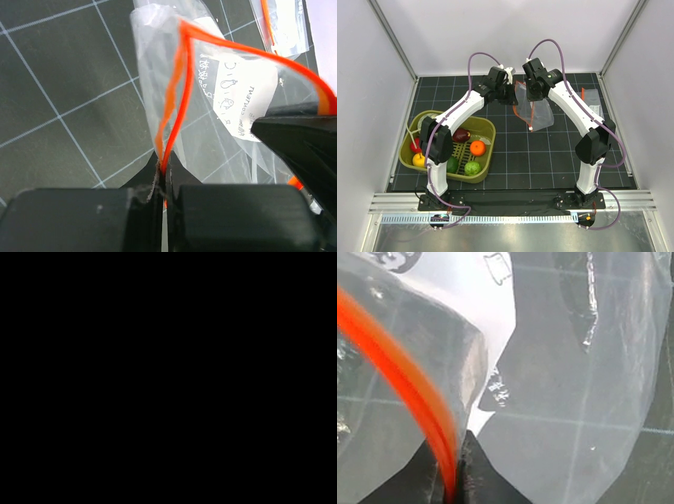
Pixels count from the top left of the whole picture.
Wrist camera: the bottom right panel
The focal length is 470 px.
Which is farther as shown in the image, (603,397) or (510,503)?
(603,397)

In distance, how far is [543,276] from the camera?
1.068ft

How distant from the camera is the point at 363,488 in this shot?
363 mm

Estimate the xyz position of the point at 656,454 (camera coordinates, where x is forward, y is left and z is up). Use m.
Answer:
(0.375, -0.115, -0.059)

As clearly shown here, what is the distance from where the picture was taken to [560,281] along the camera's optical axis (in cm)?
32.8

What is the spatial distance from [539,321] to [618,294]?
0.06 metres

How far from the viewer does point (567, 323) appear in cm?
33.6

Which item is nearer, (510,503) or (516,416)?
(510,503)

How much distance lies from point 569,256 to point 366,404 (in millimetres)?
180

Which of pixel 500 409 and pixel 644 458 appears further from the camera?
pixel 644 458

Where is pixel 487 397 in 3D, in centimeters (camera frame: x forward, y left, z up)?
(34.5, 1.4, -1.4)

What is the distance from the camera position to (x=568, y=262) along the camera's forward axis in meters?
0.33

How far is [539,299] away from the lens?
1.079 feet

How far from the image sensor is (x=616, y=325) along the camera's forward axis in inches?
13.47

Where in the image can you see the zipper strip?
[414,388]

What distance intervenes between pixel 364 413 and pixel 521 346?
12.7 centimetres

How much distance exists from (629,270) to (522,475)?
169mm

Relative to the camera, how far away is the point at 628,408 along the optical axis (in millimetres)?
363
